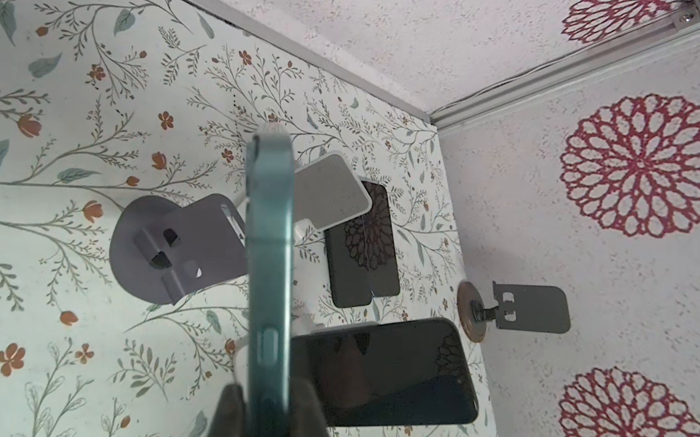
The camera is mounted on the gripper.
Does the camera see point (62, 180) at a greater distance than point (636, 50)?
No.
How far is point (651, 434) from me, looking through this camera (metres)?
0.719
Is point (29, 203) farther from the camera than point (313, 32)?
No.
In this picture, how far from the camera is point (577, 319) (metres)?
0.775
depth of point (87, 390)
[metres]
0.269
